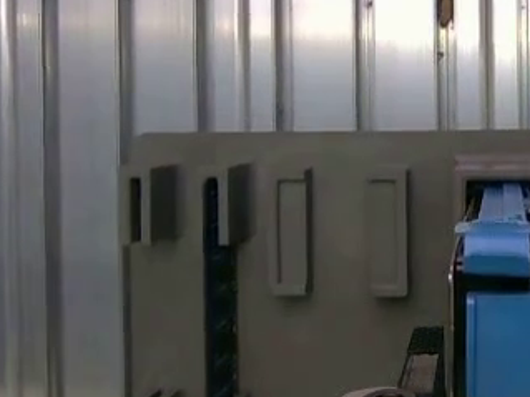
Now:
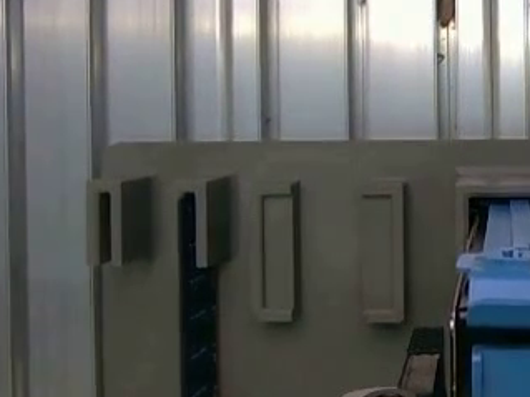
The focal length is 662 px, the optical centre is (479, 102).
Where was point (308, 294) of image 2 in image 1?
[319, 271]
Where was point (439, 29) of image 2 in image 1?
[439, 29]
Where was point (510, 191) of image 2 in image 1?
[504, 175]
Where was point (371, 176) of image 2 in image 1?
[377, 163]
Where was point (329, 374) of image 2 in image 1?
[339, 344]
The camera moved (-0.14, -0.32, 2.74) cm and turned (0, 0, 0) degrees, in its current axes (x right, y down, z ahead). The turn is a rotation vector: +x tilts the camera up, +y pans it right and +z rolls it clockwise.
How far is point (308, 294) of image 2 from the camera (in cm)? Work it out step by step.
Same point in image 1: (319, 271)
Lens distortion: small
With the camera's turn undone = (319, 271) rotated by (0, 0, 0) degrees = (319, 271)
Disparity in y = 271 - 294 = -23 px
Pixels from centre = 271 - 102 = 169 px
Depth = (focal length * move down - pixels from centre * move ahead) / disparity = (662 * (-0.32) - 169 * 2.74) / (-23) = (-211.84 - 463.06) / (-23) = -674.9 / (-23) = 29.3 cm
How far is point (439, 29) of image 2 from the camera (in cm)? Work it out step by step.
Same point in image 1: (439, 29)
Lens distortion: small
With the camera's turn undone = (439, 29) rotated by (0, 0, 0) degrees = (439, 29)
Disparity in x = 439 - 439 = 0 px, too small to triangulate
Depth: about 29.6 cm
